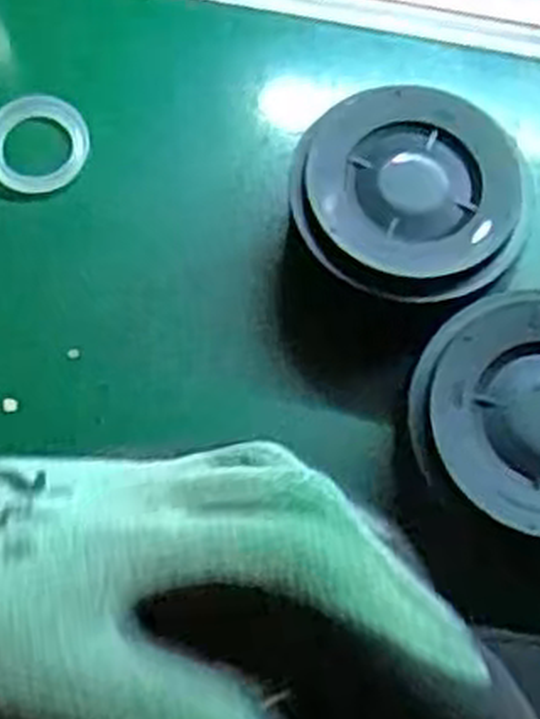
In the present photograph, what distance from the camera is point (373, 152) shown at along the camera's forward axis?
56.1 centimetres

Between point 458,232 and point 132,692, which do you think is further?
point 458,232

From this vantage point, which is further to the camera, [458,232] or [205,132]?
[205,132]

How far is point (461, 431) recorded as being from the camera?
1.675 feet

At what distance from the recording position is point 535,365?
0.51 meters

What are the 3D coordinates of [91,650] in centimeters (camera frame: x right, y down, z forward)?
(-2.8, 4.5, 18.1)

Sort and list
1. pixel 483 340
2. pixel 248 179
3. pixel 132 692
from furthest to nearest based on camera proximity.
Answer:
pixel 248 179 > pixel 483 340 > pixel 132 692

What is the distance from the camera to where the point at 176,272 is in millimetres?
622

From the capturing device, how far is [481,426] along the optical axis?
51.0 centimetres

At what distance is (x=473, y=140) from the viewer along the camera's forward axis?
1.830 ft

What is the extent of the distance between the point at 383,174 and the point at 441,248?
0.159 ft

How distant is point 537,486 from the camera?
504mm

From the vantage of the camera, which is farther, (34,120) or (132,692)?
(34,120)

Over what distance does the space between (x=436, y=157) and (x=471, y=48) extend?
12.2 cm

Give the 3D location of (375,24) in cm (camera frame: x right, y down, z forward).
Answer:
(6.3, -19.8, 64.7)

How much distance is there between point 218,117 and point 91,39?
0.09 m

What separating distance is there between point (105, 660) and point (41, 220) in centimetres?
47.3

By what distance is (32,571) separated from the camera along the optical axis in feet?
0.65

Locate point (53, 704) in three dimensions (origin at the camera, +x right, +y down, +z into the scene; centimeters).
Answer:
(-3.4, 5.3, 17.8)

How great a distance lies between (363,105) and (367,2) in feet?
0.37

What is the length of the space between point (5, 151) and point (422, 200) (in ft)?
0.78

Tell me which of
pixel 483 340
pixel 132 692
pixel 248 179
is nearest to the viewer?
pixel 132 692

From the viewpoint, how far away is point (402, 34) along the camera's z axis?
64.5cm
